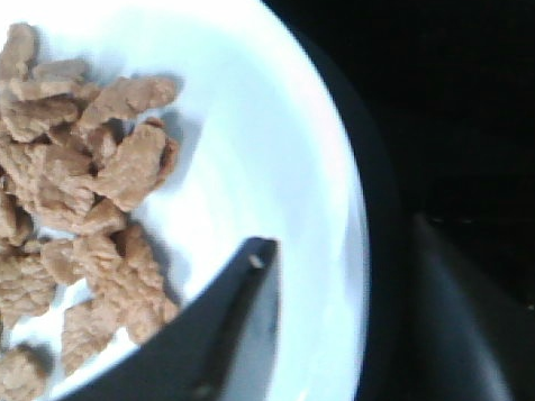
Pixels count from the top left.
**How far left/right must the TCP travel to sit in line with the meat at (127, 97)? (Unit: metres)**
About 0.064 metres to the left.

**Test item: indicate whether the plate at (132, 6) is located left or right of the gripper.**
Pretty sure it's left.

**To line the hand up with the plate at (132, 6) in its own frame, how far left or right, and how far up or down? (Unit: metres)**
Shift 0.064 metres to the left and 0.045 metres up.

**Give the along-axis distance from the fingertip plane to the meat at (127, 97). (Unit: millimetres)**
That'd be 59 millimetres.

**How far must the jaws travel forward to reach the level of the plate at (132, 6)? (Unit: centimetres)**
7.1 centimetres ahead.

